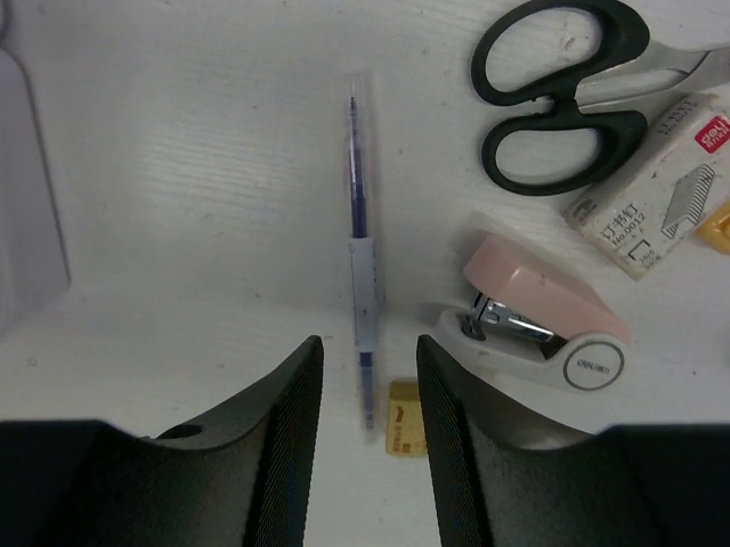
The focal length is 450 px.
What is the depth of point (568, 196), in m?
0.156
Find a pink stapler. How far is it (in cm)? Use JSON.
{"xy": [536, 331], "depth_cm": 15.6}
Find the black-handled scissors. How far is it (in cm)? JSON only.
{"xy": [559, 97], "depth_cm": 13.9}
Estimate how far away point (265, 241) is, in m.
0.168
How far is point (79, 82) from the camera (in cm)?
14.5
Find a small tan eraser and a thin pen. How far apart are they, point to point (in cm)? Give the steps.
Small tan eraser: pixel (402, 419), depth ≈ 19.0 cm
Thin pen: pixel (361, 229), depth ≈ 16.2 cm
Offset across the image ≈ 7.9 cm
Depth offset = 19.0 − 16.2 = 2.8 cm
Straight-line distance = √(offset across the image² + depth offset²) = √(7.9² + 2.8²) = 8.4 cm
